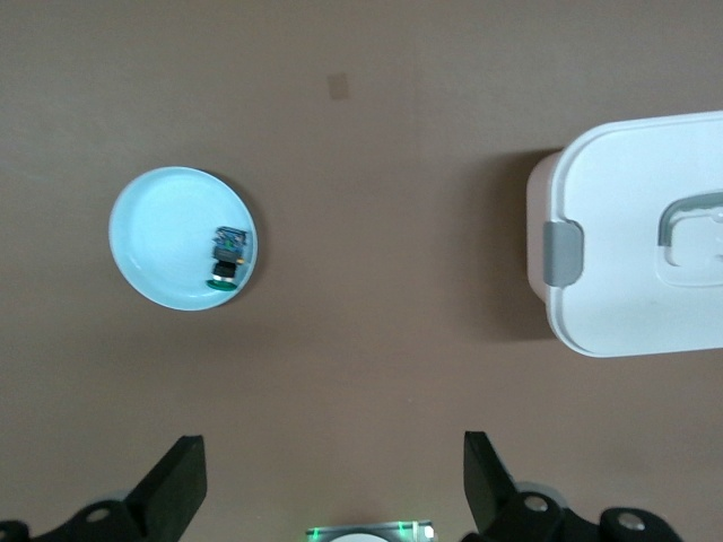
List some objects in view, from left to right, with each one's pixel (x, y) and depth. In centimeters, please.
light blue plate: [163, 225], 56.5 cm
small toy figure: [229, 243], 54.4 cm
white plastic storage box: [625, 223], 41.3 cm

